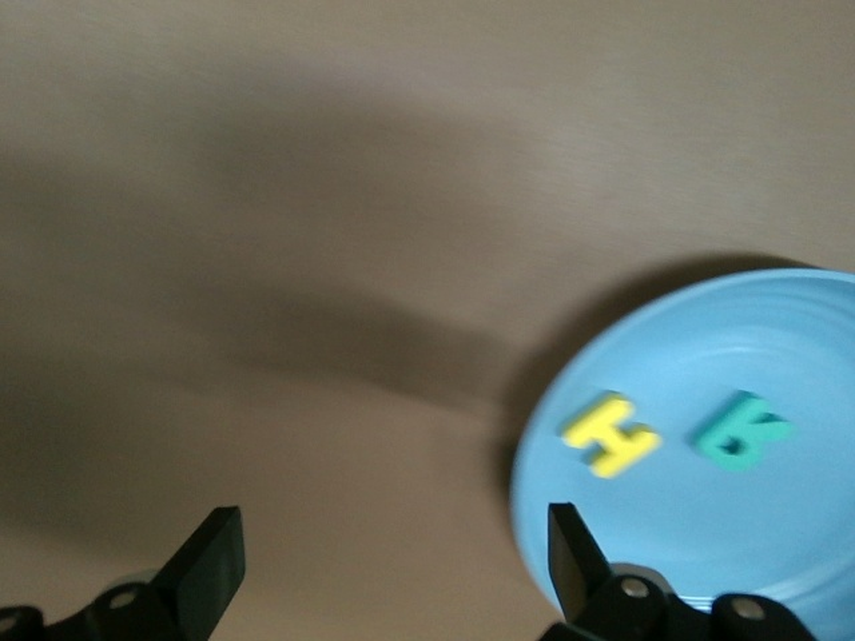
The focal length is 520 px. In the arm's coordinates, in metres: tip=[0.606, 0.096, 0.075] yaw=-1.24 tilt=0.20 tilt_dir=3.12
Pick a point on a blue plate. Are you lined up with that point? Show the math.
Blue plate: pixel (802, 347)
Spot straight below the gripper: (416, 401)
Error right in the picture: about 0.164 m
Error up in the picture: about 0.030 m
Picture right, in the arm's axes = (cos(yaw), sin(yaw)) = (cos(-1.24), sin(-1.24)) = (0.325, -0.946)
Picture up, in the arm's axes = (-sin(yaw), cos(yaw)) = (0.946, 0.325)
Move = error right * picture right + error up * picture up = 0.164 * (0.325, -0.946) + 0.030 * (0.946, 0.325) = (0.082, -0.145) m
New position = tip + move = (0.606, 0.096) + (0.082, -0.145) = (0.688, -0.049) m
Distance to move = sqrt(0.082^2 + (-0.145)^2) = 0.167 m
Lined up (within 0.02 m)? 0.167 >= 0.02, so no
